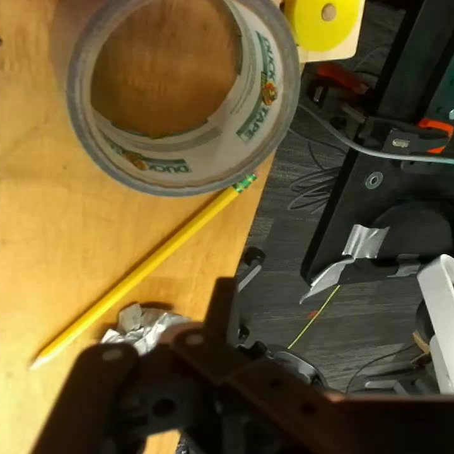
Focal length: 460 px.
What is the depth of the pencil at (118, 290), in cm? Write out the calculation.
True size ≈ 17.7 cm
Opposite edges: (30, 368), (251, 174)
Apparent size = √((251 − 30)² + (368 − 174)²) = 294 px
Distance from the camera = focal length × true size ÷ apparent size = 460 × 17.7 ÷ 294 = 27.7 cm
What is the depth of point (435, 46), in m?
0.384
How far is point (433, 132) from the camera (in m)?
0.402
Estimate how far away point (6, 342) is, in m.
0.264
